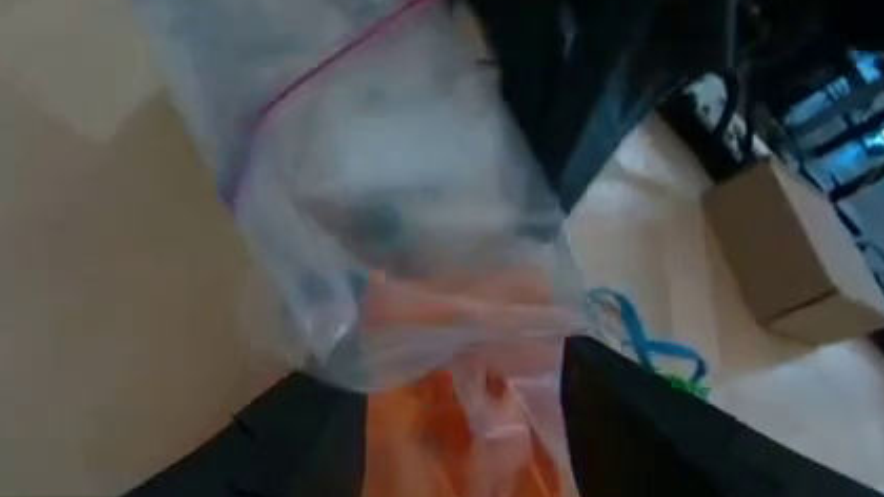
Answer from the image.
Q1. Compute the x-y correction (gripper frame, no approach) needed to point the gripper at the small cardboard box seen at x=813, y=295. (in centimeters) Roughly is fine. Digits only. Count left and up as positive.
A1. (-25, -12)

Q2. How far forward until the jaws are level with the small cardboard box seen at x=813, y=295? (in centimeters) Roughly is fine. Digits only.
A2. 29

